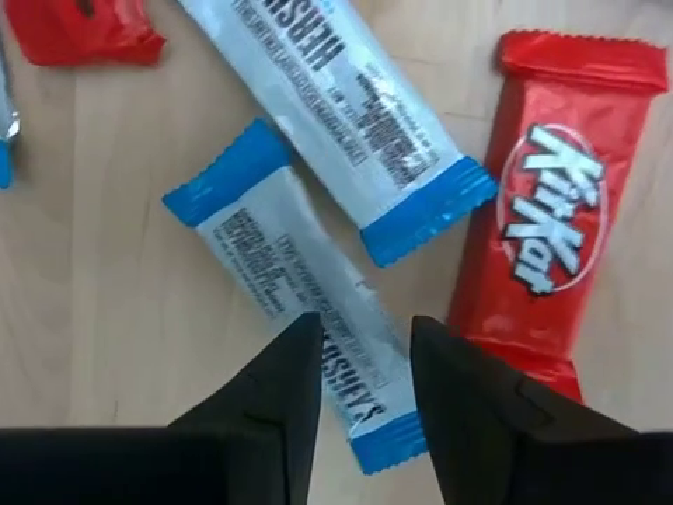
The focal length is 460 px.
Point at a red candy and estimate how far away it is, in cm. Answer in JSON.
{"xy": [75, 32], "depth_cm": 10.3}
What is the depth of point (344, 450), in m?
0.136
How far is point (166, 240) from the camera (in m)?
0.125
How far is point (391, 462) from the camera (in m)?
0.122
